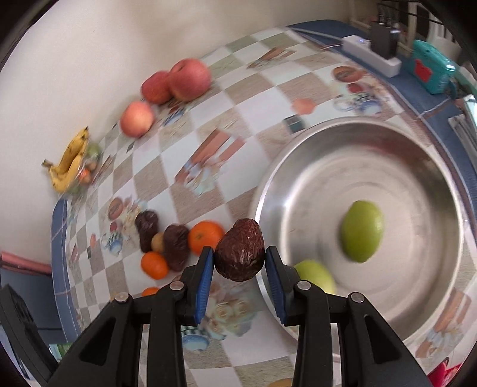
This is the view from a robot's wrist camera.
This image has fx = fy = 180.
The dark wrinkled fruit located at (239, 254) width?
3.9 centimeters
Estimate how far the steel bowl located at (342, 161) lies from the dark wrinkled fruit located at (239, 254) in the physical scene.
14.6 centimeters
Can you tell how far the steel bowl is from the camera?
16.8 centimeters
